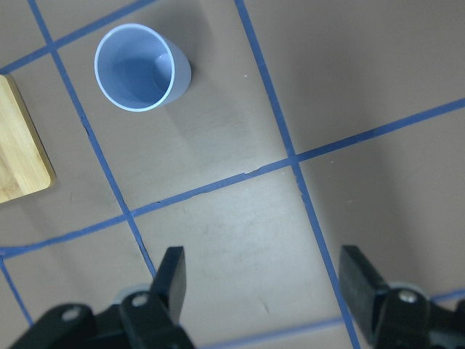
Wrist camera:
What forward advance puts the fingertips level with the cup? (Unit: centimeters) Round it. Digits only.
26
For alignment with the cup, is a left correction of the hand required?
Yep.
Which way, up or down in its own camera frame, should the end effector shift to point directly at the cup?
up
